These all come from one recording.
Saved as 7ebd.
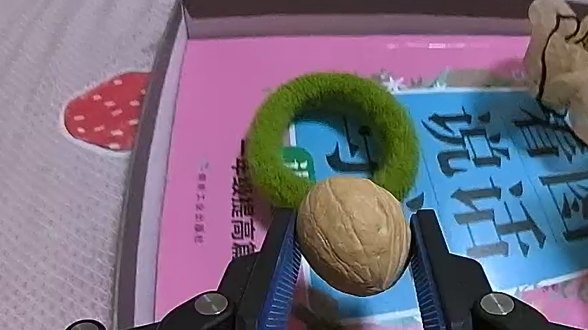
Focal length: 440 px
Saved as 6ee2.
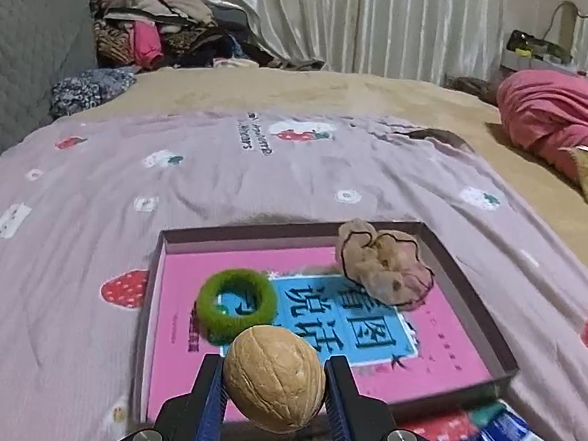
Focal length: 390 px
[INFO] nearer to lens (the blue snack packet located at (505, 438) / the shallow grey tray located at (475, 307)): The blue snack packet.
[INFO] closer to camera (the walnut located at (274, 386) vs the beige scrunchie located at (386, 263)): The walnut.
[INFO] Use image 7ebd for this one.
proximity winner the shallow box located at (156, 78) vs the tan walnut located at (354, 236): The tan walnut.
